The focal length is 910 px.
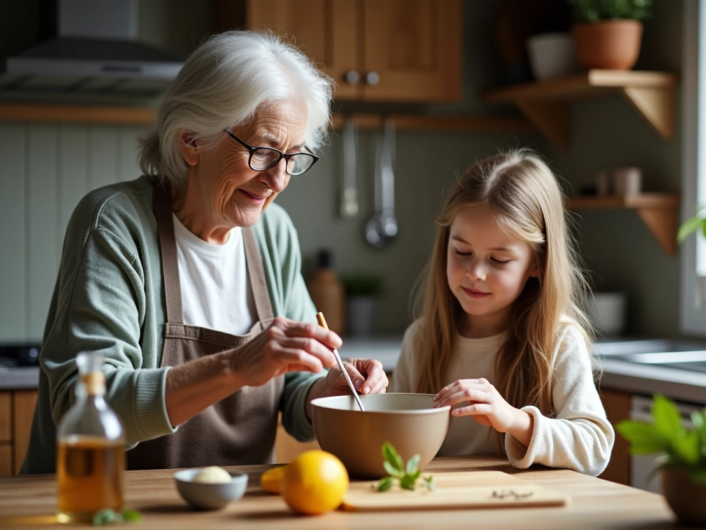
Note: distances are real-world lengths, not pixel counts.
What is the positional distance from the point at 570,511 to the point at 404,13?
232 cm

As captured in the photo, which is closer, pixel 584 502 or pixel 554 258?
pixel 584 502

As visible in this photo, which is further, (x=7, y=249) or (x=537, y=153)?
(x=537, y=153)

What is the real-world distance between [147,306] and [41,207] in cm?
162

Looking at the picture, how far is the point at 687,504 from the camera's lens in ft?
3.40

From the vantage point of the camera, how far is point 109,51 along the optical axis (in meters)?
2.77

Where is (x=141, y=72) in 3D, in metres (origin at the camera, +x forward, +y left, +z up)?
(2.64, 0.61, 0.55)

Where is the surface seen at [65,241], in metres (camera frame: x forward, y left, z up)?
(1.57, 0.49, 0.04)

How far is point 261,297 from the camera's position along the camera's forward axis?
1.76m

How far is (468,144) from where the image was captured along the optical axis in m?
3.56

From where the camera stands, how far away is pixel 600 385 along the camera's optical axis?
2.44 m

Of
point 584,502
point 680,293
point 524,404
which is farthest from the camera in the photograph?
point 680,293

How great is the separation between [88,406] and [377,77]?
224 cm

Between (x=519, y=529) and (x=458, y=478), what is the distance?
9.3 inches

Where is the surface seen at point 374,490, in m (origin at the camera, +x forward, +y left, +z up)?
(1.19, -0.03, -0.29)

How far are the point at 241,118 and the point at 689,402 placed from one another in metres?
1.31

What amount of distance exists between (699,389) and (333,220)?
1612 millimetres

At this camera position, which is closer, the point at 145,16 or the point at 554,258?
the point at 554,258

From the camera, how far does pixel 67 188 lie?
9.97ft

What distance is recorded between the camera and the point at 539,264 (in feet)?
5.70

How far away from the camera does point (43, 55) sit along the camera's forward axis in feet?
8.78

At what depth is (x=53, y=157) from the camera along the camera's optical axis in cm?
302

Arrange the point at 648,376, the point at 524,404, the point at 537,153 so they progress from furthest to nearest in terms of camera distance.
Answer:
the point at 537,153
the point at 648,376
the point at 524,404
